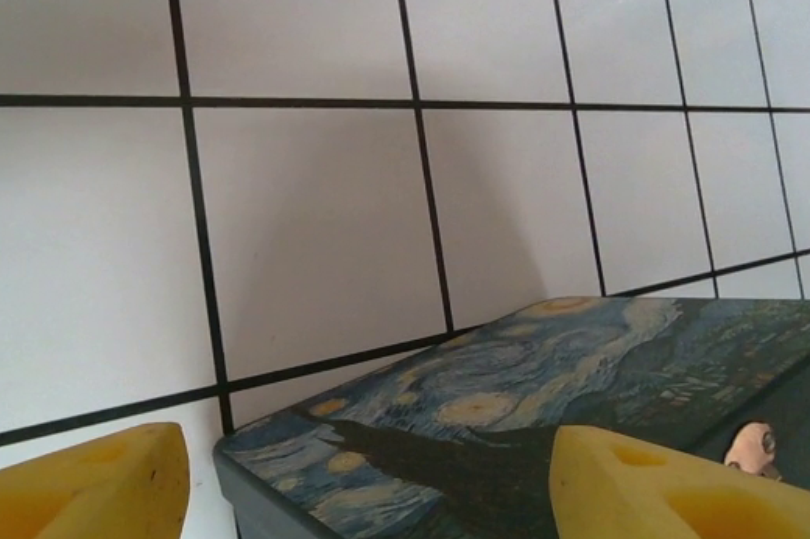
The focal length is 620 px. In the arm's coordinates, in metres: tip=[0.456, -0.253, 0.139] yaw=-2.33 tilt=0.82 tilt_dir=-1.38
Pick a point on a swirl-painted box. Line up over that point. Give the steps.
Swirl-painted box: at (396, 485)
Where the gripper would land: (162, 393)
Offset right in the image ≈ 0.031 m
Offset up in the image ≈ -0.014 m
Image right, in the arm's axes = (cos(yaw), sin(yaw)) = (cos(-2.33), sin(-2.33)) = (-0.688, -0.725)
Image up, in the arm's axes = (-sin(yaw), cos(yaw)) = (0.725, -0.688)
Move = offset right × image right + offset up × image up = 0.031 × (-0.688, -0.725) + (-0.014) × (0.725, -0.688) = (-0.031, -0.013) m
Goal = tip + move = (0.456, -0.253) + (-0.031, -0.013) = (0.425, -0.266) m
Length of the move = √((-0.031)² + (-0.013)²) = 0.034 m
Lined up before moving (within 0.02 m)? 0.034 ≥ 0.02, so no
